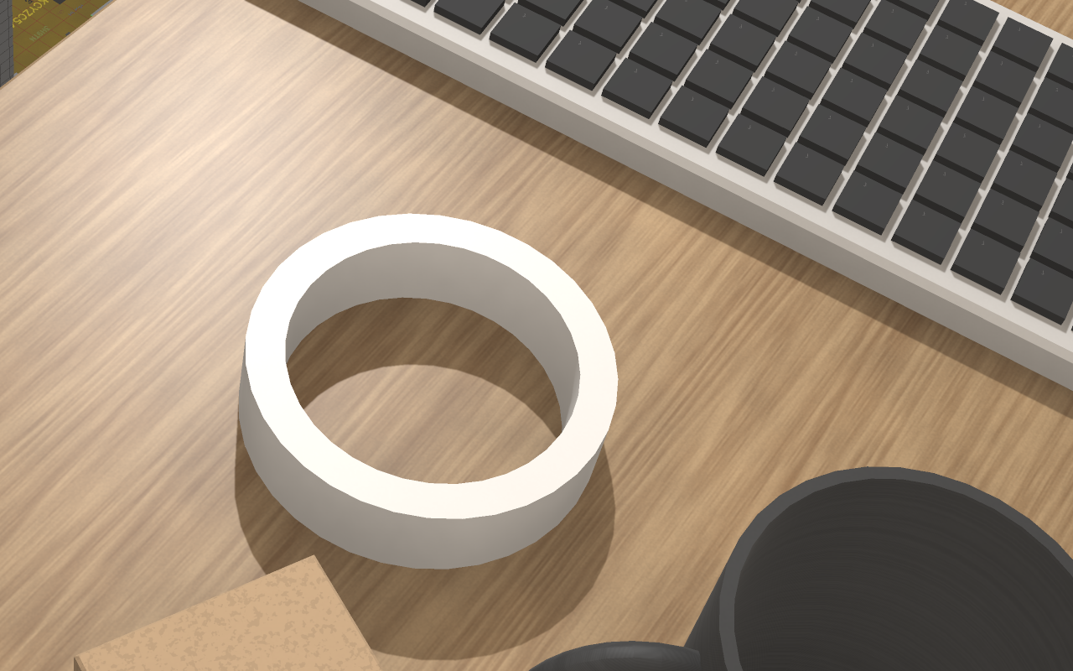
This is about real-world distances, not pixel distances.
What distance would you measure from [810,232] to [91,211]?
0.20 metres

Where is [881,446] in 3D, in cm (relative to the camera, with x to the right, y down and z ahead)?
(9.5, 3.1, 55.1)

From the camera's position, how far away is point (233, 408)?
0.52 m

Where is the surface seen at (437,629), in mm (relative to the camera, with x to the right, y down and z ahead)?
(-24, 72, 490)

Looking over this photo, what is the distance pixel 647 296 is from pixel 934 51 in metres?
0.14

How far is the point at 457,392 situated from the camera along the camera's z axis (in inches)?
21.04

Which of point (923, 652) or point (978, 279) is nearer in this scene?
point (923, 652)

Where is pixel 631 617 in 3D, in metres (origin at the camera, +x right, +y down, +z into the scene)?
(0.024, 0.071, 0.503)

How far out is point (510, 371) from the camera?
54.2cm

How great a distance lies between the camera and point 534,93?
59.0 centimetres

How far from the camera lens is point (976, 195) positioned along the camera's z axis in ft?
1.96

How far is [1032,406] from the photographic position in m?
0.57

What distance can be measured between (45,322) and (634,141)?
6.99 inches

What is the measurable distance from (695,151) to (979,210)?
86 millimetres

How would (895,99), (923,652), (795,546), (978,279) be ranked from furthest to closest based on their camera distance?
(895,99) > (978,279) > (923,652) > (795,546)

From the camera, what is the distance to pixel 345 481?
48.3 centimetres

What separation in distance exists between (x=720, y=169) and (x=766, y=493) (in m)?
0.10

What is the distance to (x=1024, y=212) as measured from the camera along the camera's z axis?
59.2 cm

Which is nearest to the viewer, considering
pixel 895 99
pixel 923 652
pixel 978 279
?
pixel 923 652

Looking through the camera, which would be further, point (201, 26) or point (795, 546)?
point (201, 26)

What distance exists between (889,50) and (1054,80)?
2.17 inches

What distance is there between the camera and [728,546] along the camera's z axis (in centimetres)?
52.1
